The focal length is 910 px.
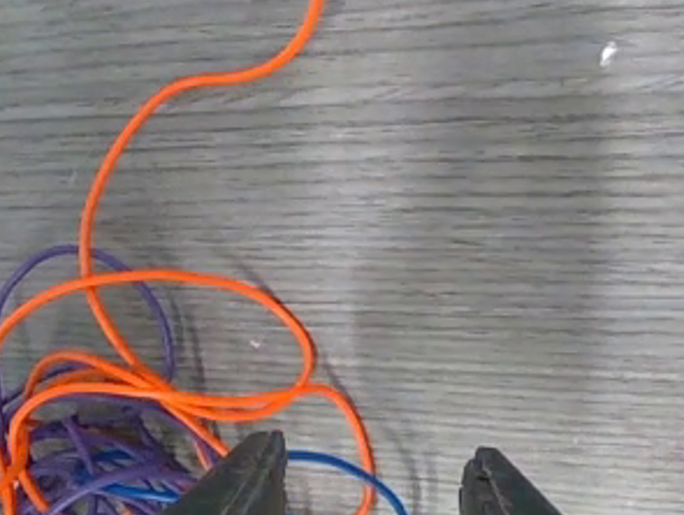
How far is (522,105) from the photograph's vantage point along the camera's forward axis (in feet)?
0.541

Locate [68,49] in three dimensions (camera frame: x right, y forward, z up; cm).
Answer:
(-5.6, 19.4, 4.2)

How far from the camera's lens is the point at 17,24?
197 millimetres

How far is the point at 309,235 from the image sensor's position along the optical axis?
185 millimetres

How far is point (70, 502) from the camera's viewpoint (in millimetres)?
199

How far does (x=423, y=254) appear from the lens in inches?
6.99

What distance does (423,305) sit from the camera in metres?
0.180

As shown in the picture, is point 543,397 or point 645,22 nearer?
point 645,22

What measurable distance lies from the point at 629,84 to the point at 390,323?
0.209 feet

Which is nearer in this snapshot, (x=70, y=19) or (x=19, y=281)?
(x=70, y=19)

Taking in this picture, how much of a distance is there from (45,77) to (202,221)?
1.77 inches

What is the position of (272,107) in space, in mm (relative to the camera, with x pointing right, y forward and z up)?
(-13, 182, 29)

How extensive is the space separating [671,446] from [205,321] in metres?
0.100

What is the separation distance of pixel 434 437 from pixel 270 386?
3.8 cm

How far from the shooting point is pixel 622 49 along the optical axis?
0.516 feet

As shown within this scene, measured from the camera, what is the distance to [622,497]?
6.85 inches

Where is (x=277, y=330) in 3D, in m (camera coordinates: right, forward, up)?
(-0.014, 0.192, -0.016)

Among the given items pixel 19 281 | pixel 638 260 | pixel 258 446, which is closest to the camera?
pixel 258 446

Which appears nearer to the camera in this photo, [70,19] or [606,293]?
[606,293]

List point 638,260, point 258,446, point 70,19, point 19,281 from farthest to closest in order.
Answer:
point 19,281, point 70,19, point 638,260, point 258,446

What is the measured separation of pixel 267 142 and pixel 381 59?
0.093 ft

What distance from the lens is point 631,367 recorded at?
168 mm

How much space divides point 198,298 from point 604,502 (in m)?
0.095
